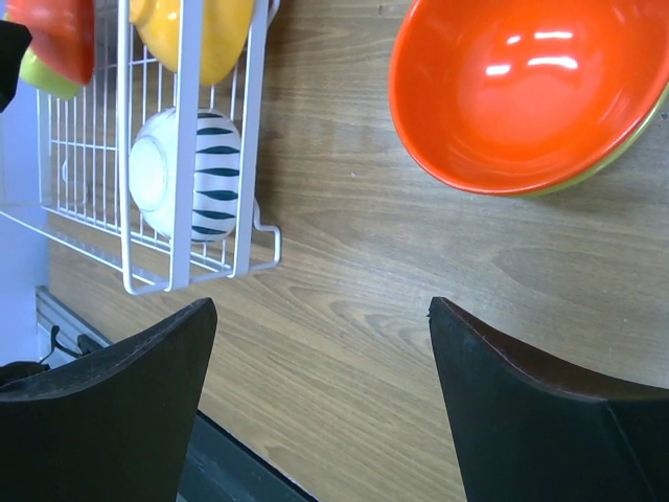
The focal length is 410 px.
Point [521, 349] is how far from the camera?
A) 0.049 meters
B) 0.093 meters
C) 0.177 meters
B)
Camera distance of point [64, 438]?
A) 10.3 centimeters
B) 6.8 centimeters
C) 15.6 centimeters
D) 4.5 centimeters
B)
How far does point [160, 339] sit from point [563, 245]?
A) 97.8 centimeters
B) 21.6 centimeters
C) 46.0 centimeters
B)
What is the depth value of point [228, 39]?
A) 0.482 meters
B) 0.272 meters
B)
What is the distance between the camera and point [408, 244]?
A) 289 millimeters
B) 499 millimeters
A)
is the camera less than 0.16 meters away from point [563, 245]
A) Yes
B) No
B)
